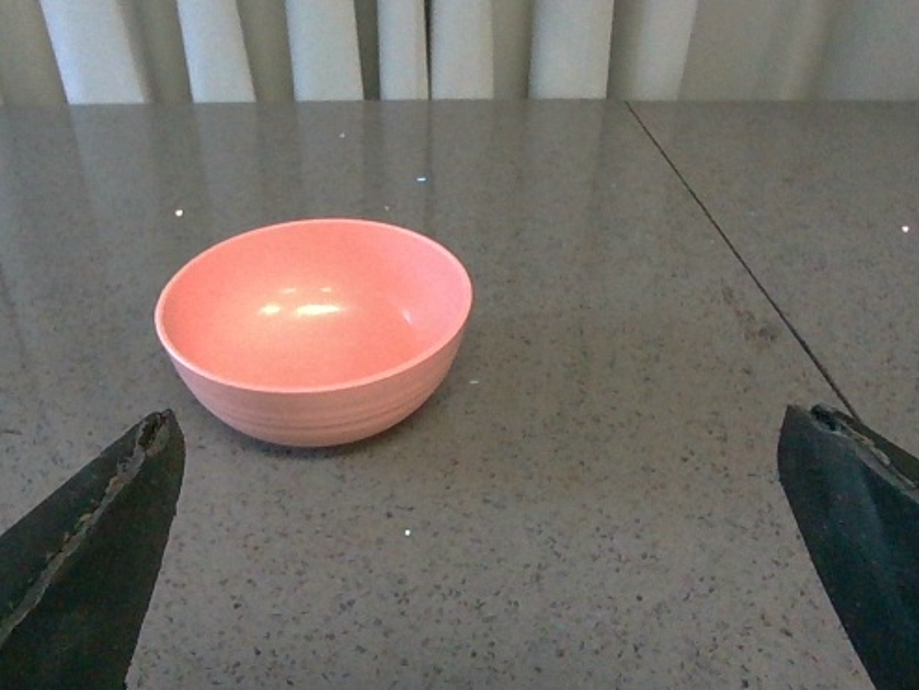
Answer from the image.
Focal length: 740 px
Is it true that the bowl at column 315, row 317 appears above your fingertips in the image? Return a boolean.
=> True
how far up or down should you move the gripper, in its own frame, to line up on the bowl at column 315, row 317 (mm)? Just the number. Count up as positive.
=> -149
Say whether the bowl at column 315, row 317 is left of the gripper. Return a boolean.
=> True
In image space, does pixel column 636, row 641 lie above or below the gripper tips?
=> Below
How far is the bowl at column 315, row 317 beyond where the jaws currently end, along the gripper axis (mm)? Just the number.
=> 244
